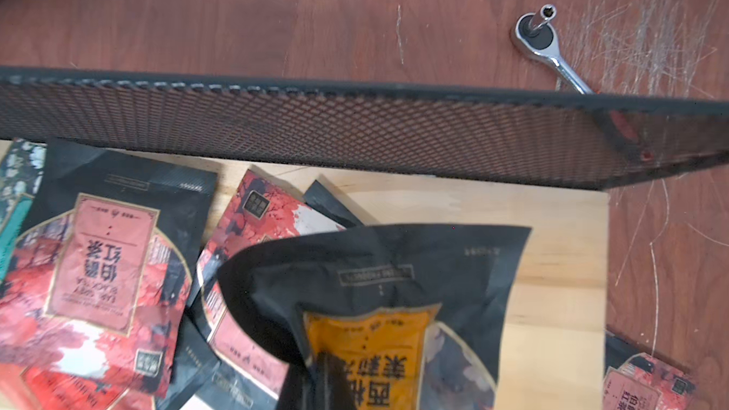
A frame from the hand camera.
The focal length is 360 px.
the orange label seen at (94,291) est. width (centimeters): 4
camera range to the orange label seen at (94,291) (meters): 0.15
